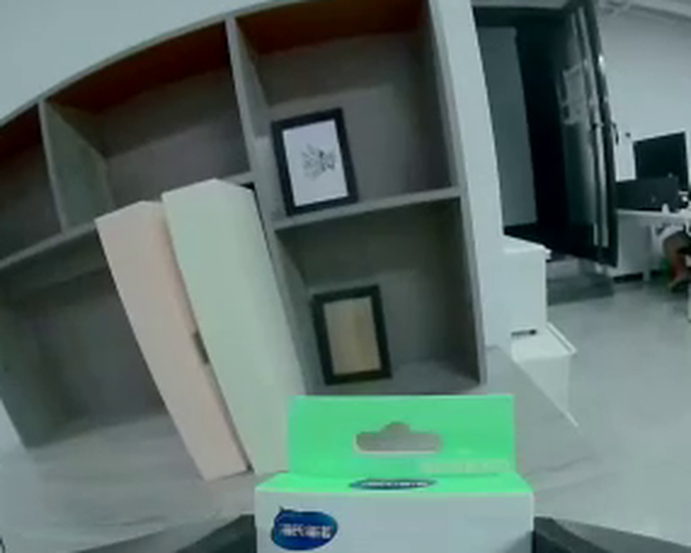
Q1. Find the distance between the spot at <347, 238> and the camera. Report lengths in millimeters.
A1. Approx. 607 mm

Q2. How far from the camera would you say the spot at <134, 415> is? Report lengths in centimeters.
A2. Approx. 65.0 cm

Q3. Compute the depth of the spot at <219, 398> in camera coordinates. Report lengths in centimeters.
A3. Approx. 40.4 cm

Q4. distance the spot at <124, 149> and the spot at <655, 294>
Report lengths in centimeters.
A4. Approx. 357.6 cm

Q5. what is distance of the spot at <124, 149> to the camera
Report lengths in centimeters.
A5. Approx. 59.9 cm

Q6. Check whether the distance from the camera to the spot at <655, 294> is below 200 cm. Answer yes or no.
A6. No

